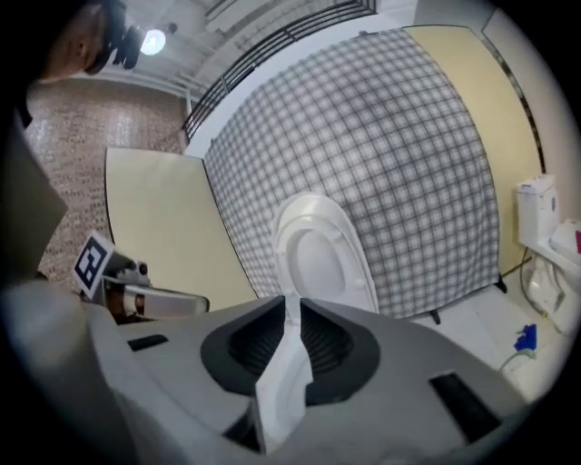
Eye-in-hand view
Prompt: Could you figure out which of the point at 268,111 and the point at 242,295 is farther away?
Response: the point at 242,295

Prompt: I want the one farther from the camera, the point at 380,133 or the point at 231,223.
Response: the point at 231,223

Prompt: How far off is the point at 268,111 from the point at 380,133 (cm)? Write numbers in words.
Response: sixty-five centimetres

